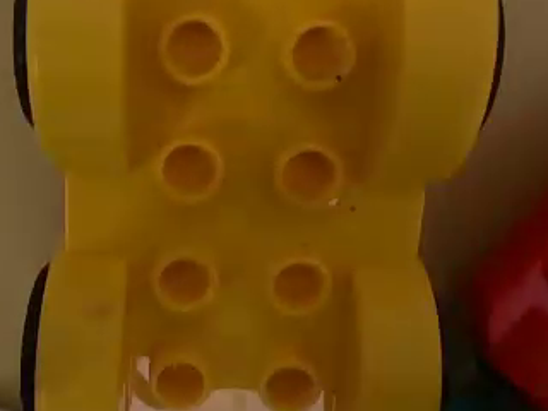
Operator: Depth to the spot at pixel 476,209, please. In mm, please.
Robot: 122 mm
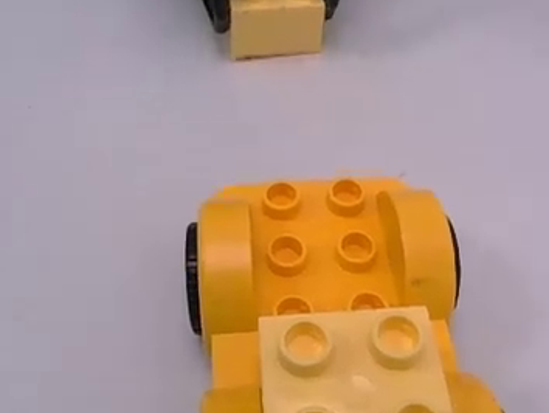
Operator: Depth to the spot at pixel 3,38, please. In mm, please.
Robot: 226 mm
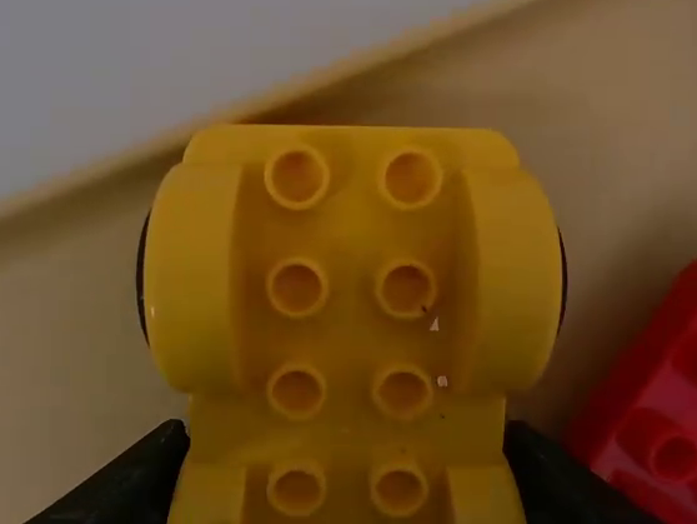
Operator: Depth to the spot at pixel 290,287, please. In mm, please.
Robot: 73 mm
